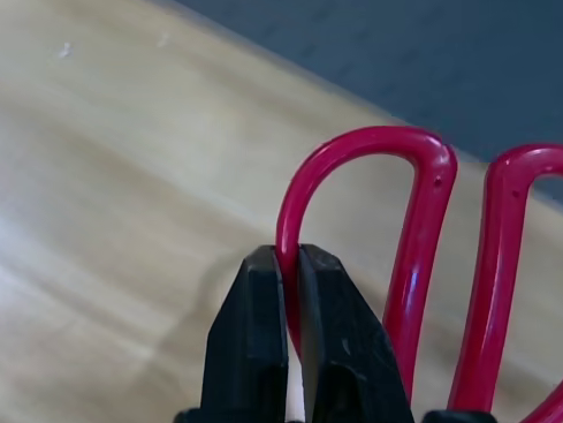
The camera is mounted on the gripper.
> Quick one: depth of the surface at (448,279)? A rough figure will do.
9 inches
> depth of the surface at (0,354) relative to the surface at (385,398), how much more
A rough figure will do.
4 inches
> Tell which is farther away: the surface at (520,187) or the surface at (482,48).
The surface at (482,48)
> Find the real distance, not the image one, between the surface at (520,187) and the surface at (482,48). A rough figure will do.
5 inches
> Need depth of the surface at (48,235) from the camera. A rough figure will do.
8 inches
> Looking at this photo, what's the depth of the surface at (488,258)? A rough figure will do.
4 inches
